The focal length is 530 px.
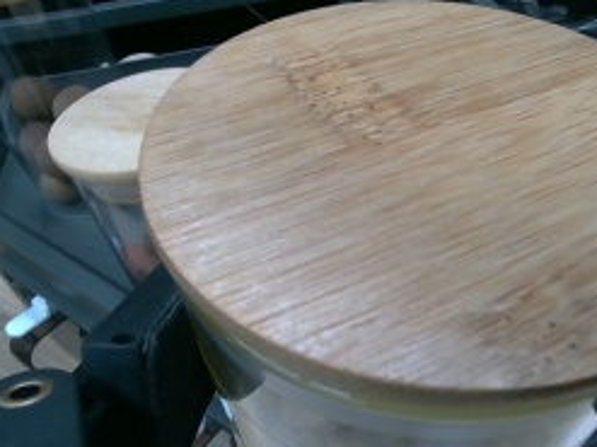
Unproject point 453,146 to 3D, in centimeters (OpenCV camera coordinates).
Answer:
(2.0, -1.0, 6.6)

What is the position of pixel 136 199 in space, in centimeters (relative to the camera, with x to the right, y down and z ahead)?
(-5.3, -0.8, 18.0)

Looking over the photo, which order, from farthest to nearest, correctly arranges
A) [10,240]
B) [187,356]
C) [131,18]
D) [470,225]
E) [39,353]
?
[39,353]
[131,18]
[10,240]
[187,356]
[470,225]

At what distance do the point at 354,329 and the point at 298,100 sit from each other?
37 millimetres

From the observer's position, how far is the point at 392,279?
2.10 inches

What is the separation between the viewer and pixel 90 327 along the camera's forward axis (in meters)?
0.245

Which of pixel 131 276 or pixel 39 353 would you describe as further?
pixel 39 353

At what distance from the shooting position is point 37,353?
39.4 centimetres

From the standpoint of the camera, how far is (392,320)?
0.165ft

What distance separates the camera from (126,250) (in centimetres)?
20.5

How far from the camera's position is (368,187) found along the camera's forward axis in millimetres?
62

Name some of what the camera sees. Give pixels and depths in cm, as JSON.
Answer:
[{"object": "bamboo lid", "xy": [441, 196], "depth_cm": 6.1}]

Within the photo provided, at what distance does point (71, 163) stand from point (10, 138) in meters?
0.109

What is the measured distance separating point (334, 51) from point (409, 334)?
0.164ft

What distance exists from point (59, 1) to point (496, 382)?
9.57 inches

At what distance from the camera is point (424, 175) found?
6.3cm

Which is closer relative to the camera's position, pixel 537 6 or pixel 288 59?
pixel 288 59

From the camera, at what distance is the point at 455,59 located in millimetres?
80
